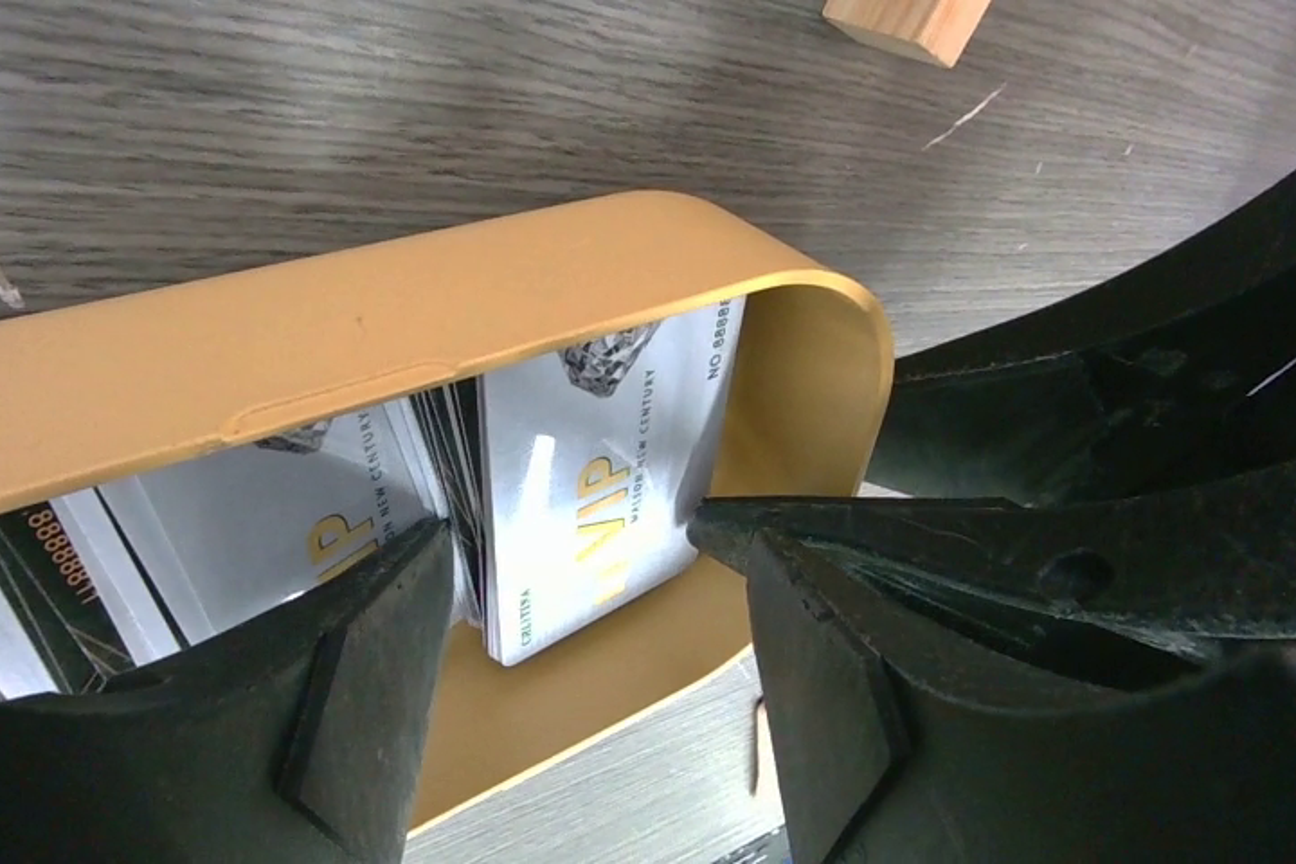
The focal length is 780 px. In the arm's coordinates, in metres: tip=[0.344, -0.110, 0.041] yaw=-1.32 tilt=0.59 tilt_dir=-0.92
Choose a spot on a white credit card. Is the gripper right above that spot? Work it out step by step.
White credit card: at (602, 414)
Going straight down, the gripper lands at: (591, 524)
Gap right in the image: about 0.002 m
Gap up in the image: about 0.026 m
Image right, in the arm's axes = (cos(yaw), sin(yaw)) = (cos(-1.32), sin(-1.32)) = (0.248, -0.969)
Image up, in the arm's axes = (-sin(yaw), cos(yaw)) = (0.969, 0.248)
Move = gap right * image right + gap up * image up = 0.002 * (0.248, -0.969) + 0.026 * (0.969, 0.248) = (0.026, 0.005) m
New position = tip + move = (0.344, -0.110) + (0.026, 0.005) = (0.370, -0.105) m
Length of the move = sqrt(0.026^2 + 0.005^2) = 0.026 m
Lined up (within 0.02 m)? 0.026 >= 0.02, so no
